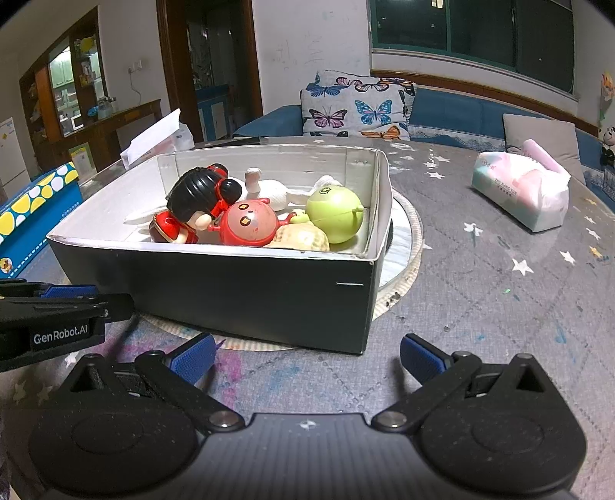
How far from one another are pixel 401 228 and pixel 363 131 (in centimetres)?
133.5

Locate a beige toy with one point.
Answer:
[304,239]

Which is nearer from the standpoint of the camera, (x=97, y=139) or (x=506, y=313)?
(x=506, y=313)

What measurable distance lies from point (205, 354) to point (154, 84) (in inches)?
106.77

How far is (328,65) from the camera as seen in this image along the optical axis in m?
1.607

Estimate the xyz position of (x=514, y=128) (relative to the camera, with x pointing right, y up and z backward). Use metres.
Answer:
(1.296, 0.863, -1.294)

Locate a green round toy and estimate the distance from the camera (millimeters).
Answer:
(336,214), 219 millimeters

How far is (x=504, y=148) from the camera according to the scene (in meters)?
1.420

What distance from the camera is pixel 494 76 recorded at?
5.173 feet

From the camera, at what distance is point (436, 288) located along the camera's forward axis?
206 millimetres

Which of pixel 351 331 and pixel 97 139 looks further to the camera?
pixel 97 139

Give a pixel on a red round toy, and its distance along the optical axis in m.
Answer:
(248, 225), 0.204 m

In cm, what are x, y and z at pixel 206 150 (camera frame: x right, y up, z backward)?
(-12.0, 13.6, -30.4)

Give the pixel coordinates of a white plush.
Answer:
[269, 189]

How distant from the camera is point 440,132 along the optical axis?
151.3 cm

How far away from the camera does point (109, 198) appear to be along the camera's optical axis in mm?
256

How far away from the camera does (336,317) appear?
0.149m

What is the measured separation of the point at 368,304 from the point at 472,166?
0.417 metres

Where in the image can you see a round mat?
[404, 246]

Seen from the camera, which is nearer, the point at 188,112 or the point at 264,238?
the point at 264,238

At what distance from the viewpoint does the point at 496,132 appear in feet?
4.667

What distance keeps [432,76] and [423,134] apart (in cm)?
64.8
